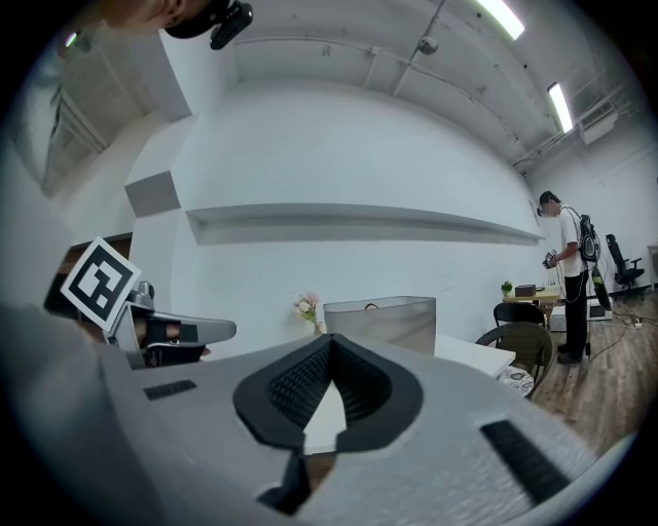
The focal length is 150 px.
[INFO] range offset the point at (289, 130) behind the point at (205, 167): 5.7 inches.
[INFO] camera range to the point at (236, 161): 29.6 inches.
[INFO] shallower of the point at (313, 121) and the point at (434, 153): The point at (313, 121).
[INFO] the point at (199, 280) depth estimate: 28.7 inches.
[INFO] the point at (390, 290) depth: 35.6 inches.
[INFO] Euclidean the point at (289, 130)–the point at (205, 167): 23.5 inches.
